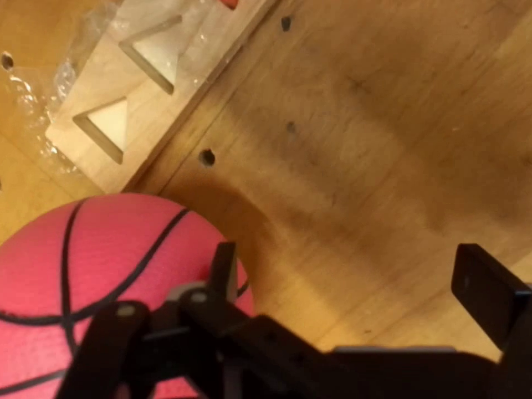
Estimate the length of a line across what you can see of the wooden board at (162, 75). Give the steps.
True span ~ 5.5 cm
Endpoints: (106, 31), (195, 100)
Span in the image = sqrt((195 - 106)**2 + (100 - 31)**2) = 113 px
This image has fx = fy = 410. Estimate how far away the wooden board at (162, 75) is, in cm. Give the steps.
Depth = focal length * true span / span in the image = 410 * 5.5 / 113 = 20.0 cm
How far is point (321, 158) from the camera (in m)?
0.199
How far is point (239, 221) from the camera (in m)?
0.221
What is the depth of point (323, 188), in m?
0.202
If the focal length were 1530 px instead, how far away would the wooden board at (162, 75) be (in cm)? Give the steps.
Depth = focal length * true span / span in the image = 1530 * 5.5 / 113 = 74.5 cm
